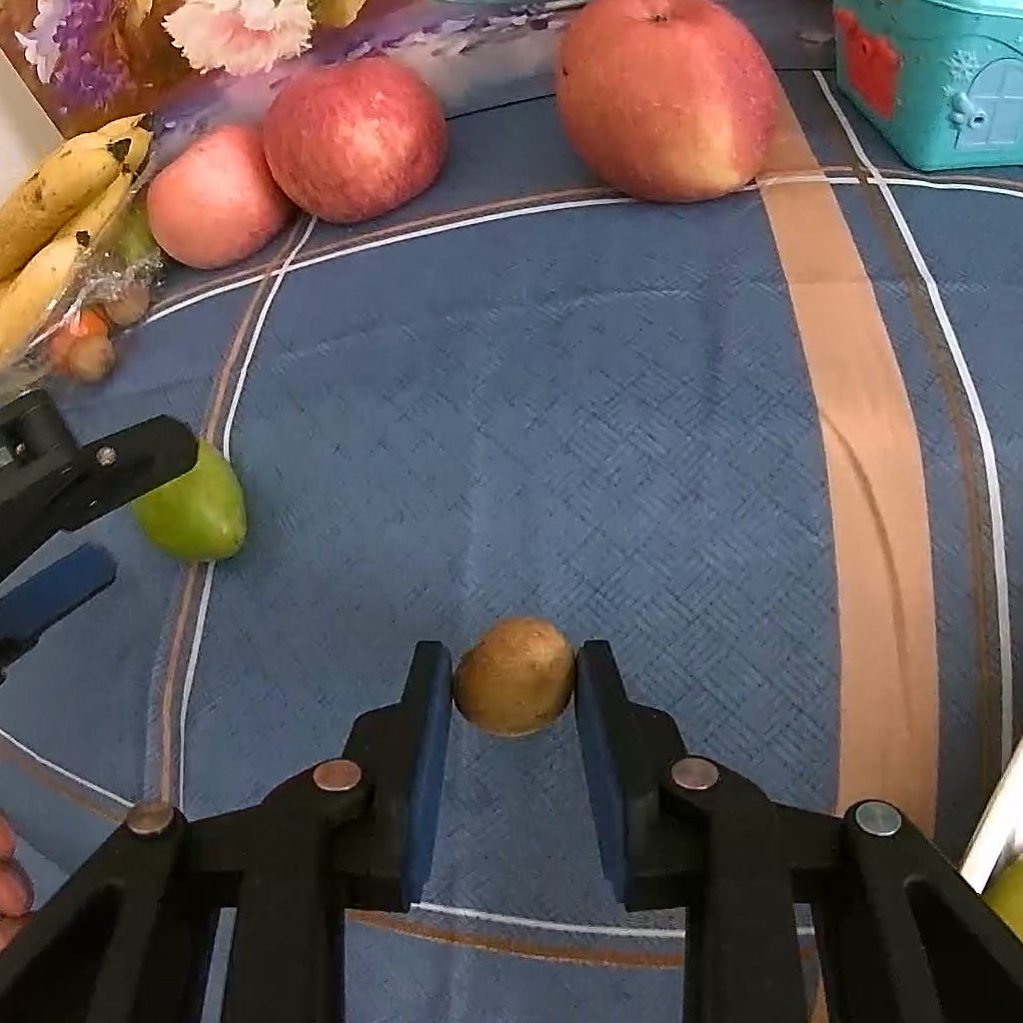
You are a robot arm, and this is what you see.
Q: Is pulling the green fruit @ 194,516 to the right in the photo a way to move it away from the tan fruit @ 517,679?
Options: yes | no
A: no
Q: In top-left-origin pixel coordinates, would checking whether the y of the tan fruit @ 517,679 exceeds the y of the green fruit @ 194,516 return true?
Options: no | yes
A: yes
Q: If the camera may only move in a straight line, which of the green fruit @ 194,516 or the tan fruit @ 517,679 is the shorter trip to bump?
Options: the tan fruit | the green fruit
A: the tan fruit
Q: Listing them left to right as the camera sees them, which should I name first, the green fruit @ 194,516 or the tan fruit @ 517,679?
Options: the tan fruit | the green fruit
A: the green fruit
